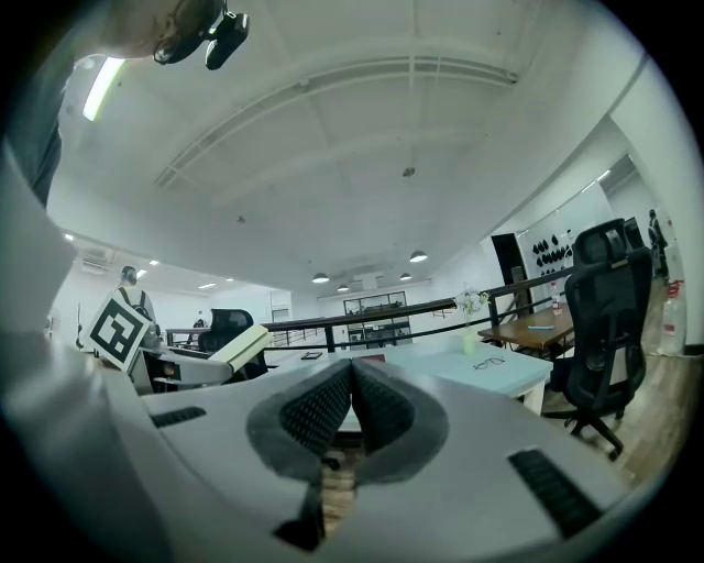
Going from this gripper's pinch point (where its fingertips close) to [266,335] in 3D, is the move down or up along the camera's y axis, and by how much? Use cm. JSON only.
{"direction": "down", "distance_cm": 4.2}

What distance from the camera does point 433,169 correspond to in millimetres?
2756

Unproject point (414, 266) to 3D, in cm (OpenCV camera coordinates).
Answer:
(242.2, -47.1, 634.1)

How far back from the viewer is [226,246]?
3.49 metres

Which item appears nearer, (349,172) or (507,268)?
(349,172)

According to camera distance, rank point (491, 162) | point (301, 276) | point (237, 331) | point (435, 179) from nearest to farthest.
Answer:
1. point (237, 331)
2. point (491, 162)
3. point (435, 179)
4. point (301, 276)

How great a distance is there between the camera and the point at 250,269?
442.7 centimetres

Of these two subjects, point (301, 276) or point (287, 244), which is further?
point (301, 276)

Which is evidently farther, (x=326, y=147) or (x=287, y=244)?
(x=287, y=244)

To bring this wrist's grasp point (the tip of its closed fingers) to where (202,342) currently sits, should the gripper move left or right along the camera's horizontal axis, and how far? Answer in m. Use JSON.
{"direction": "left", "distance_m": 0.868}

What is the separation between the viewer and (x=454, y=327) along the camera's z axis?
45.97 inches

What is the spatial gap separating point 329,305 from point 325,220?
14.452 feet

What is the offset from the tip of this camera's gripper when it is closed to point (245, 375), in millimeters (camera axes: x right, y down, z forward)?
(-725, 611, 817)

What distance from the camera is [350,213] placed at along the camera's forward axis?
370.1 cm

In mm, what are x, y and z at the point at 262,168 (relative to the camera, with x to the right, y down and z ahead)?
(-1522, -1846, 2286)

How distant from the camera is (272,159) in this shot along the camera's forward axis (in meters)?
2.20

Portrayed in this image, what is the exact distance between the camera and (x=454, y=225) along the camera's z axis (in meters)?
3.71

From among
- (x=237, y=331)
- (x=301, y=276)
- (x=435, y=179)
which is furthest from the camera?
(x=301, y=276)

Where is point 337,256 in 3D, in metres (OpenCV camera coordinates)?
(-0.515, -0.709, 5.338)

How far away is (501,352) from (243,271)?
17.777ft

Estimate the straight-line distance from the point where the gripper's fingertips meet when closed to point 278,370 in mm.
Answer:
980

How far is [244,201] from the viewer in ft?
9.04

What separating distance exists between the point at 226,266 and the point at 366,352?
4591 millimetres

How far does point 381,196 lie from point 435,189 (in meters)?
1.26

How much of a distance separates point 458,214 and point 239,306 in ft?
25.90

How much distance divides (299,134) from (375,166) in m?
1.39

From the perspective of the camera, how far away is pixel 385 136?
83.47 inches
